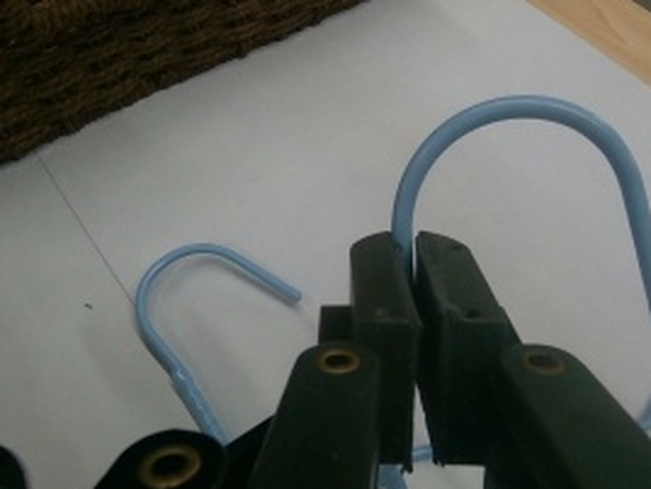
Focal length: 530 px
distance camera to the surface at (x=513, y=152): 26.9cm
farther of the surface at (x=348, y=217) and the surface at (x=564, y=79): the surface at (x=564, y=79)
line length the surface at (x=564, y=79) to the surface at (x=248, y=147): 18.5cm
the surface at (x=316, y=254) distance to camera: 23.5cm
estimated depth of the surface at (x=8, y=324): 21.5cm
distance camera to the surface at (x=248, y=147): 26.6cm
the surface at (x=513, y=152) to the surface at (x=348, y=217) straight line: 9.7cm
